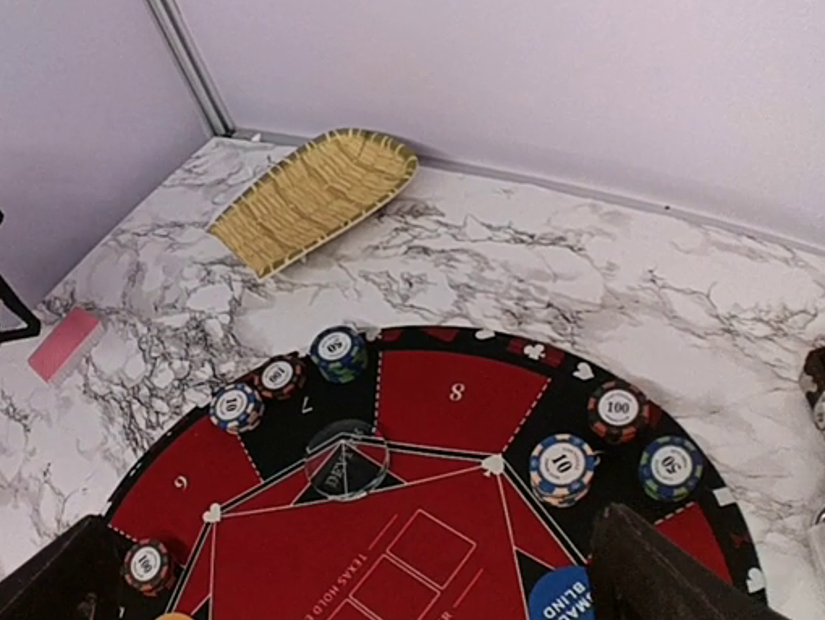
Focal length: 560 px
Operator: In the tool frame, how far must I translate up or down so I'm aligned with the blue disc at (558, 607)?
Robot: Down 0.199 m.
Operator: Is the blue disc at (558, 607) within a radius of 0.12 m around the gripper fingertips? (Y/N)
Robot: N.
